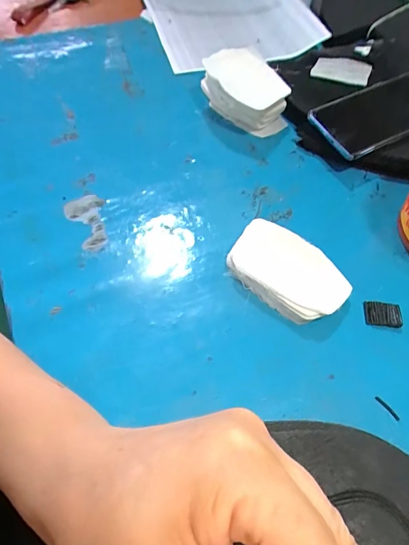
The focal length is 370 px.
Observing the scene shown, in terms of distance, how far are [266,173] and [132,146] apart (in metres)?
0.151

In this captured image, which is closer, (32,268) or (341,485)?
(341,485)

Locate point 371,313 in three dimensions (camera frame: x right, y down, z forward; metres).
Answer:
(0.135, 0.033, 0.303)

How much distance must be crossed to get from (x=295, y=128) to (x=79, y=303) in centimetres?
28.1

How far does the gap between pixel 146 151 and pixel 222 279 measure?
0.187 meters

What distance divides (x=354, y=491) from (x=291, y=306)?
0.412 feet

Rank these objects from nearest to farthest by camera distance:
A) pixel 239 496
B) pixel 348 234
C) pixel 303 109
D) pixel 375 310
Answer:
pixel 239 496 < pixel 375 310 < pixel 348 234 < pixel 303 109

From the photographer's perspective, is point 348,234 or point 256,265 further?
point 348,234

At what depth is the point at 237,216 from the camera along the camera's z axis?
35.1cm

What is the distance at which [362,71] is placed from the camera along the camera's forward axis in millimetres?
421

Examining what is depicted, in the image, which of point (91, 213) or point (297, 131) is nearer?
point (91, 213)

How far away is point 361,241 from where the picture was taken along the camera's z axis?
1.115 ft

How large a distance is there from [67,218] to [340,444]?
285 mm

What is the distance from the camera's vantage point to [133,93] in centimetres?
44.6

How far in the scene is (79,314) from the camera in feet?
0.968

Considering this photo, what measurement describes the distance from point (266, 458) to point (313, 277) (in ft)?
0.662

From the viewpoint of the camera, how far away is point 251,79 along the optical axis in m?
0.474

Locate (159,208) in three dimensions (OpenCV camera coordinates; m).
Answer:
(-0.043, -0.061, 0.359)

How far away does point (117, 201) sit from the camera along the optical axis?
359 millimetres

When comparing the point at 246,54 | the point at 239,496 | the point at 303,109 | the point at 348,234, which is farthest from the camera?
the point at 246,54

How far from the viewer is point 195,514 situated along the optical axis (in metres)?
0.108

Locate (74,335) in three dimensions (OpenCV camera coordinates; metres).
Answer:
(-0.099, 0.048, 0.287)

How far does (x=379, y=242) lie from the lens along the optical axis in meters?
0.339
